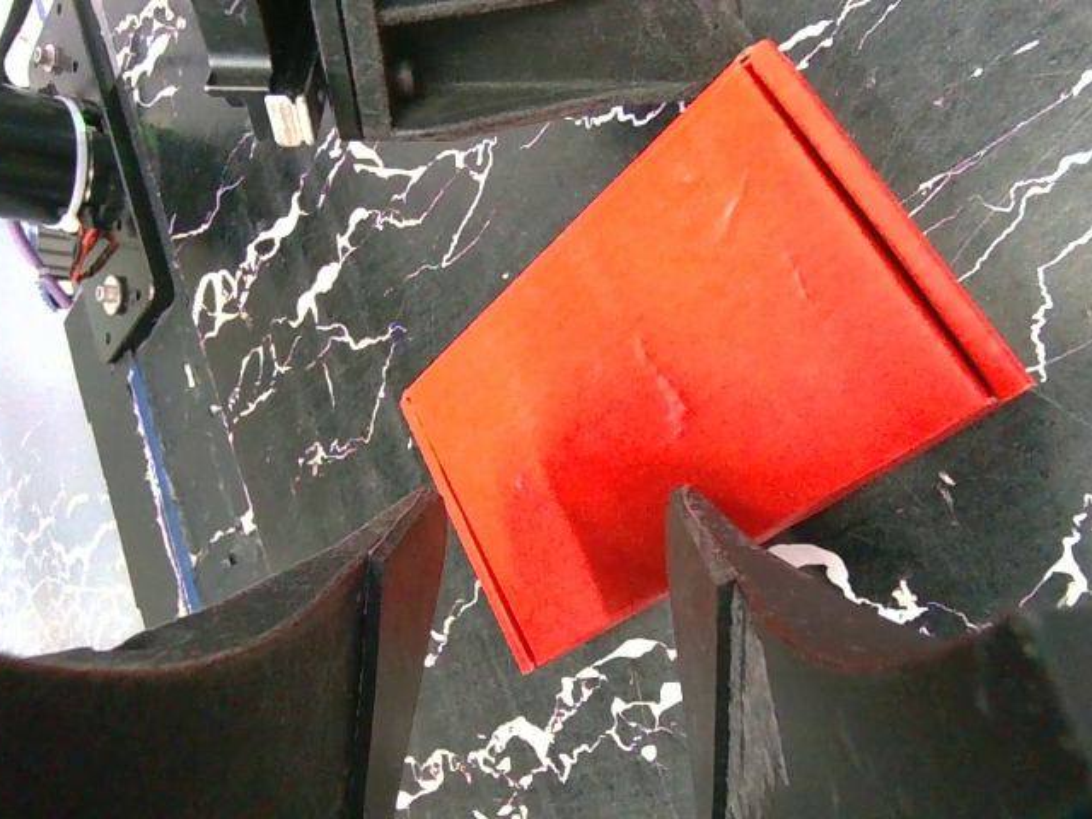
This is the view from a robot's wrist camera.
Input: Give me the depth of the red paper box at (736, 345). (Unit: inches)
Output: The red paper box at (736, 345) sits about 5.7 in away.
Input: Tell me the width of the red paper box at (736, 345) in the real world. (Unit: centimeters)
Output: I'd estimate 7.9 cm.
